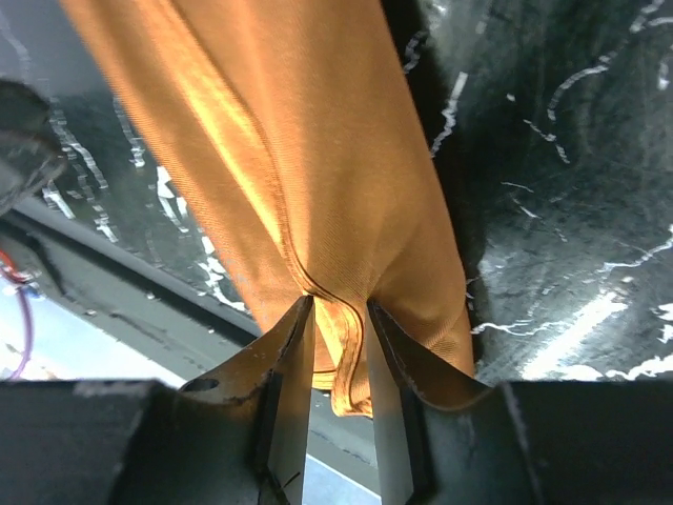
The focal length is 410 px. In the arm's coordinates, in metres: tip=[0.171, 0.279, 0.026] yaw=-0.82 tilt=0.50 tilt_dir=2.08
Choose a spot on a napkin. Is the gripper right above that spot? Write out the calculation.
Napkin: at (315, 158)
Going straight down, the gripper lands at: (335, 310)
Gap right in the image ≈ -0.005 m
Gap up in the image ≈ 0.061 m
Image right, in the arm's axes = (cos(yaw), sin(yaw)) = (cos(-0.82), sin(-0.82)) = (0.682, -0.731)
Image up, in the arm's axes = (-sin(yaw), cos(yaw)) = (0.731, 0.682)
Move = gap right * image right + gap up * image up = -0.005 * (0.682, -0.731) + 0.061 * (0.731, 0.682) = (0.041, 0.045) m
Target = tip + move = (0.171, 0.279) + (0.041, 0.045) = (0.212, 0.324) m
Distance to move = sqrt(0.041^2 + 0.045^2) = 0.061 m
Lined up (within 0.02 m)? 0.061 >= 0.02, so no
